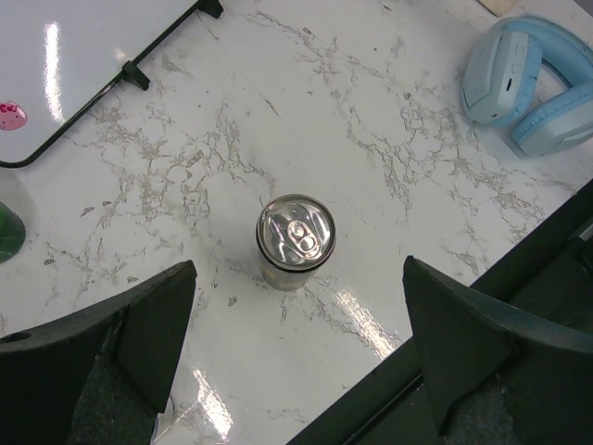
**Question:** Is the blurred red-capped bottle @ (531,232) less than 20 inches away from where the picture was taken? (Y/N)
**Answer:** I can't answer that: there isn't a blurred red-capped bottle in the photo.

**Question:** what is distance between the spot at pixel (73,220) and the upright silver can @ (296,239)
(Unit: inches)
**Answer:** 10.7 inches.

